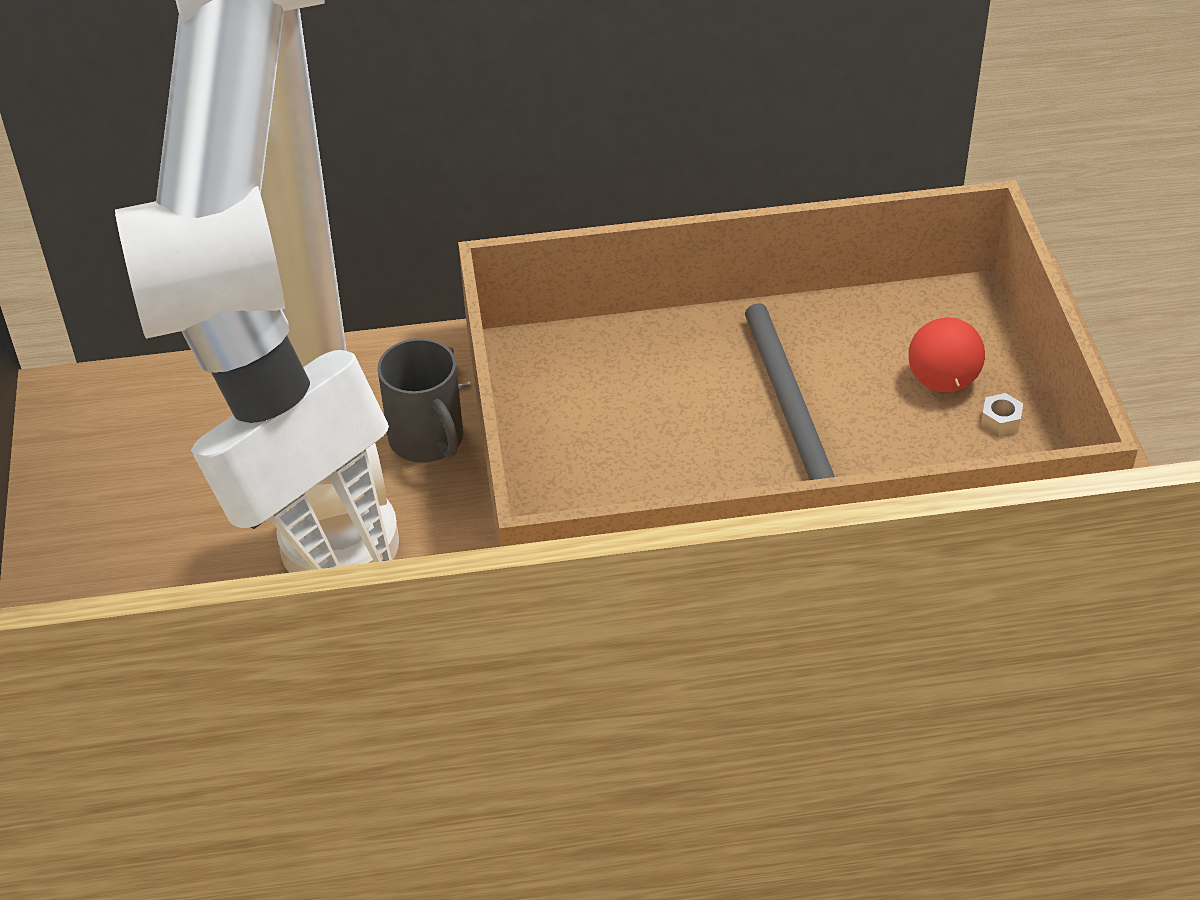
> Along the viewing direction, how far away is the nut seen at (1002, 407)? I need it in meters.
2.02m
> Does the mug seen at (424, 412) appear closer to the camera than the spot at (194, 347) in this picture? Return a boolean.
false
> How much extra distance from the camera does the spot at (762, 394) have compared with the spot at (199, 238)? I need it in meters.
0.76m
